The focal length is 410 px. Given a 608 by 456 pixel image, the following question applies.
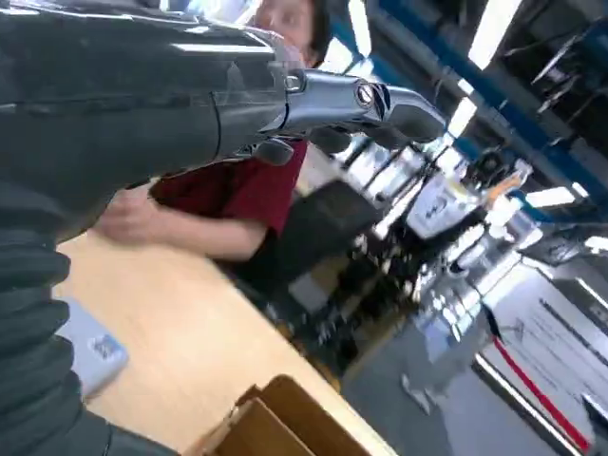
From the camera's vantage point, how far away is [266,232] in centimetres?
77.1

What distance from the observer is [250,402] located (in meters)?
0.259

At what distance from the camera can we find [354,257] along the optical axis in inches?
93.17

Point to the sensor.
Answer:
(91, 349)

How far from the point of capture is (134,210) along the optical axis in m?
0.531

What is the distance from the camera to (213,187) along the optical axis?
0.828 m

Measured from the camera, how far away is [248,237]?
2.419ft

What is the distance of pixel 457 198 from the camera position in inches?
73.27
